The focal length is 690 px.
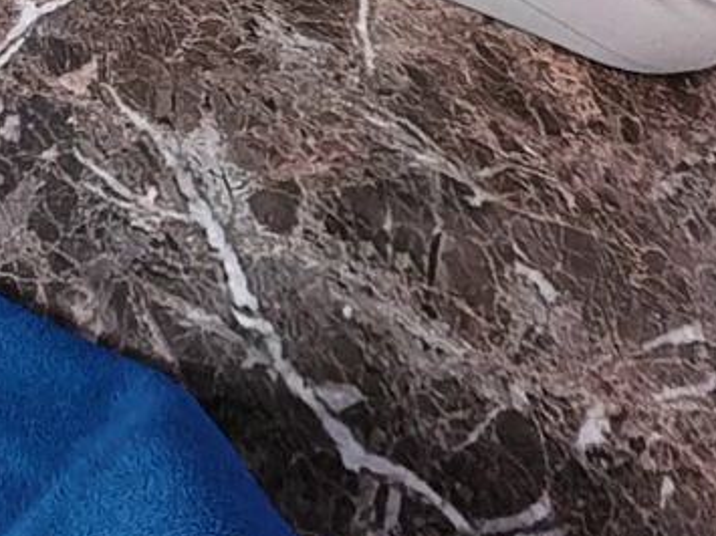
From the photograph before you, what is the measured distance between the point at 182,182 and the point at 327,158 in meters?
0.045

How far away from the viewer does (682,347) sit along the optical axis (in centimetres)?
20.0

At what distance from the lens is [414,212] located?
208 millimetres

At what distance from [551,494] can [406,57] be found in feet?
0.477

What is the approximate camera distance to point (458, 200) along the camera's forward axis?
21.0 cm

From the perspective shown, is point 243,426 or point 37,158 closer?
point 243,426

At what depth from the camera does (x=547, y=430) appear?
190 millimetres

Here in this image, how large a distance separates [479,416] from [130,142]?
0.136 meters

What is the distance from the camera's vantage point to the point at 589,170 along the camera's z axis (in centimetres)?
21.6

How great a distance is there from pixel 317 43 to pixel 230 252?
79mm

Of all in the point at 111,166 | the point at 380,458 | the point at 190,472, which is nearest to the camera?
the point at 190,472

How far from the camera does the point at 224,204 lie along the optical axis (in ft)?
0.675

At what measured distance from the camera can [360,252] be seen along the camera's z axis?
0.203 meters

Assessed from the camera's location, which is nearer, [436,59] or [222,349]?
[222,349]

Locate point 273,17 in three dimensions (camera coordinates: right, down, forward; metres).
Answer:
(-0.028, -0.087, 0.227)

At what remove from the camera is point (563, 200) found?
0.212 meters

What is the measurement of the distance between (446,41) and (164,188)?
0.106 meters

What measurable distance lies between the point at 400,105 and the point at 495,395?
96mm

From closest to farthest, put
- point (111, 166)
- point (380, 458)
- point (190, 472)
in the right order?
point (190, 472), point (380, 458), point (111, 166)

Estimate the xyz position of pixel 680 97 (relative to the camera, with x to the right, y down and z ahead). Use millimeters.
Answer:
(116, -63, 227)

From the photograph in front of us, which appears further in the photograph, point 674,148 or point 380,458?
point 674,148

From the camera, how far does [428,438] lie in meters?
0.188

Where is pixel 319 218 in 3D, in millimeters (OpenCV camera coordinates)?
(-11, -15, 206)
